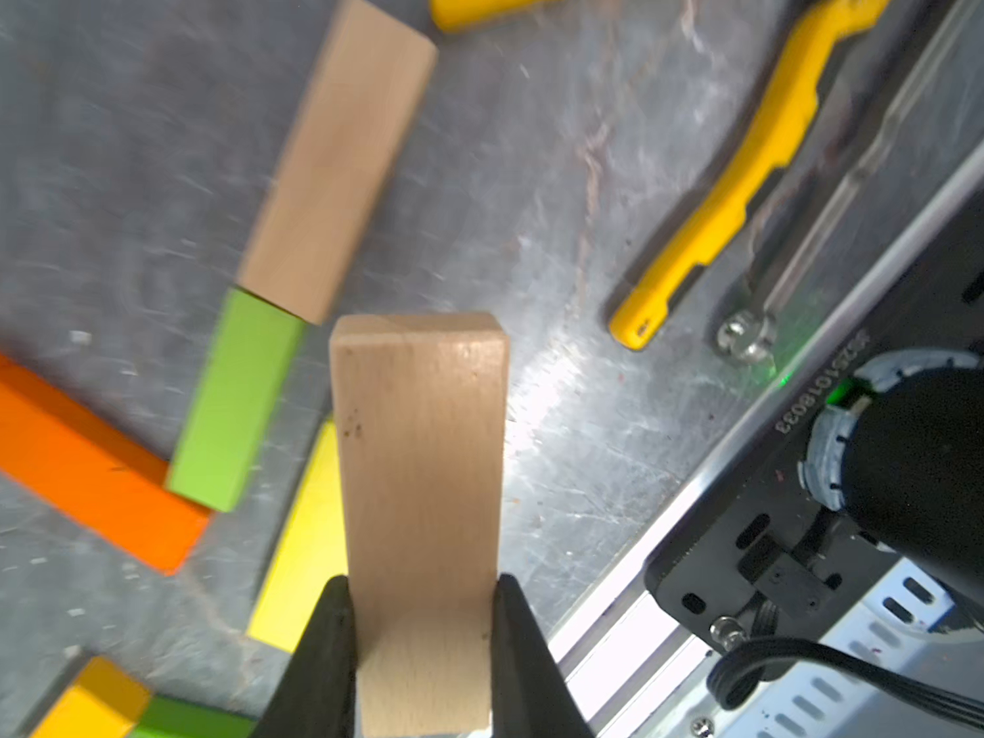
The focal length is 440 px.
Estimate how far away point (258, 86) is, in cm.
15.2
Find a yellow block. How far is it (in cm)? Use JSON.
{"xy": [98, 710], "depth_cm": 18.2}
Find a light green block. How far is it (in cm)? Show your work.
Pixel: (260, 332)
Endpoints: (196, 501), (269, 304)
Apparent size = sqrt((269 - 196)^2 + (501 - 304)^2) = 210 px
True size: about 7.6 cm
Distance from the camera = focal length * true size / apparent size = 440 * 7.6 / 210 = 15.9 cm
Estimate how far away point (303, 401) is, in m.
0.173
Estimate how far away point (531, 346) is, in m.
0.167
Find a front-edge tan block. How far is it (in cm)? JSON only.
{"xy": [418, 370], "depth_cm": 7.3}
